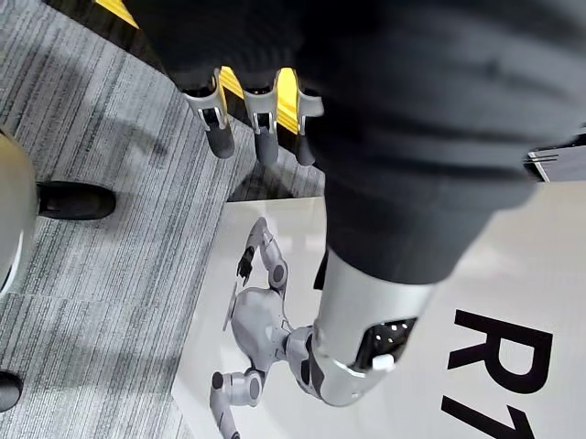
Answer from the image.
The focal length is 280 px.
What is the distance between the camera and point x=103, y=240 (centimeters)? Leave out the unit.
54.4
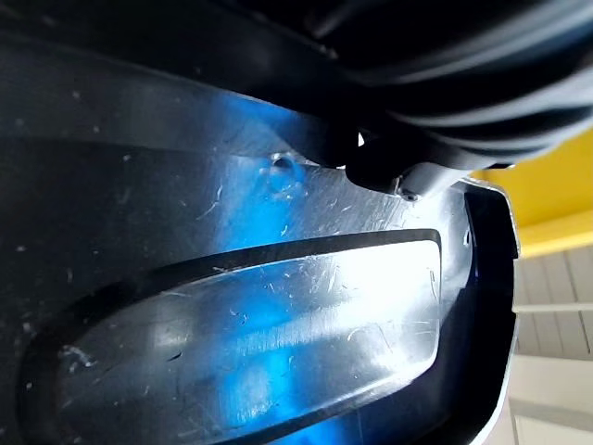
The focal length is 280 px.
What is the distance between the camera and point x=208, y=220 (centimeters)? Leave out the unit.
8.6
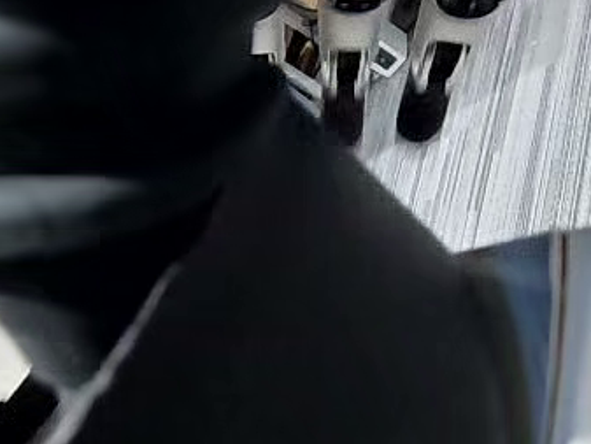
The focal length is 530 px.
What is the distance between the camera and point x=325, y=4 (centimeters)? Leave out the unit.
12.8
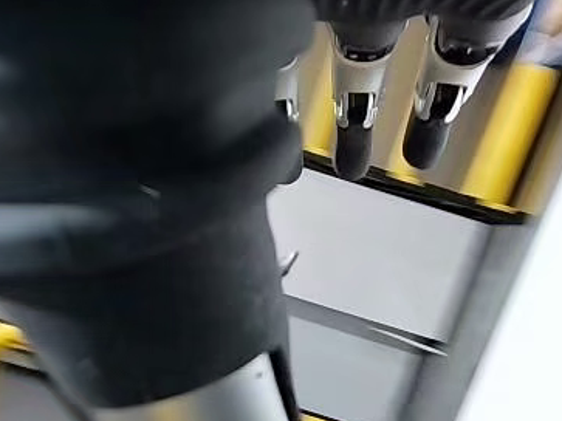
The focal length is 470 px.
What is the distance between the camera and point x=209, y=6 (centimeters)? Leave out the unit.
5.2
